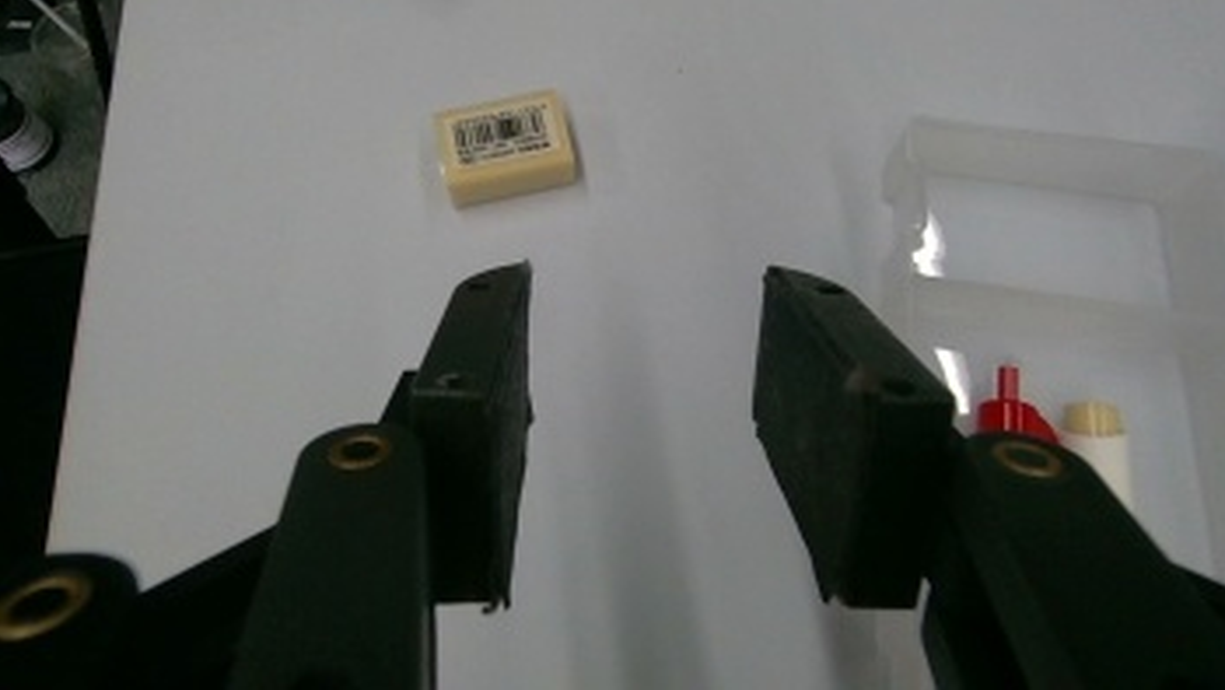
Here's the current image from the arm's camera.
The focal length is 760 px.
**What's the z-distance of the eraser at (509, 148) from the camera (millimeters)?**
188 millimeters

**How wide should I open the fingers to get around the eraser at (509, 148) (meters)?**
0.024 meters

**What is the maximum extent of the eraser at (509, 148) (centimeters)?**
3.4 centimeters

